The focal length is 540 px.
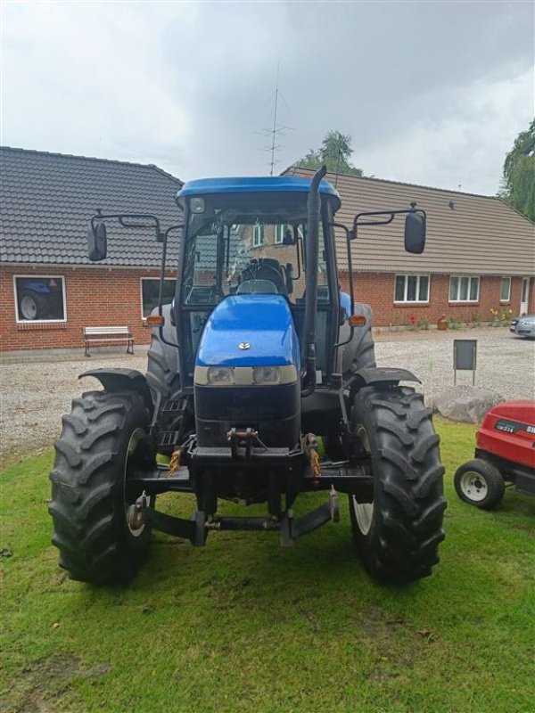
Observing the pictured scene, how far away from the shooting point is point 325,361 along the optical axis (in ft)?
13.0

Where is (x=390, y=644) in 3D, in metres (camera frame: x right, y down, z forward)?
(0.62, 1.46, 2.71)

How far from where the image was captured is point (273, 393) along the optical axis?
288cm

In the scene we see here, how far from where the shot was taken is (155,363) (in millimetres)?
4910

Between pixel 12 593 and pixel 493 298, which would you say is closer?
pixel 12 593

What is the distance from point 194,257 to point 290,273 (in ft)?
2.38

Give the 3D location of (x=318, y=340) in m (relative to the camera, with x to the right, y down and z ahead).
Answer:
(0.38, -0.12, 3.95)

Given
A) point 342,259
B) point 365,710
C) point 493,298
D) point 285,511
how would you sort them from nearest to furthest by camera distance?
point 365,710 → point 285,511 → point 342,259 → point 493,298

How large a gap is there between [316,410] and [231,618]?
141 centimetres

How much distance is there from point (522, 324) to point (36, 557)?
18521mm

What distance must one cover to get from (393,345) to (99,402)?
13.8m

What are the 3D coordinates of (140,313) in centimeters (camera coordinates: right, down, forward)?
(-351, -119, 1480)

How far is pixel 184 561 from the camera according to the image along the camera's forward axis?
11.7 feet

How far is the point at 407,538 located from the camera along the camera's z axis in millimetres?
2896

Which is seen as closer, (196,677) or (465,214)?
(196,677)

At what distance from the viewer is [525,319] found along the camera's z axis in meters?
18.8

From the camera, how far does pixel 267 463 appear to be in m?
2.84

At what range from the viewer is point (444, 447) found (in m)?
5.98

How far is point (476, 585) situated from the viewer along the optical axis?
3.23 m

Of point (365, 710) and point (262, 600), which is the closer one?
point (365, 710)

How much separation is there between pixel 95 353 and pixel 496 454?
11.8 meters

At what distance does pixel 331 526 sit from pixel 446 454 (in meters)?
2.21

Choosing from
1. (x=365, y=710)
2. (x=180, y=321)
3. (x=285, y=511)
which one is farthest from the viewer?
(x=180, y=321)
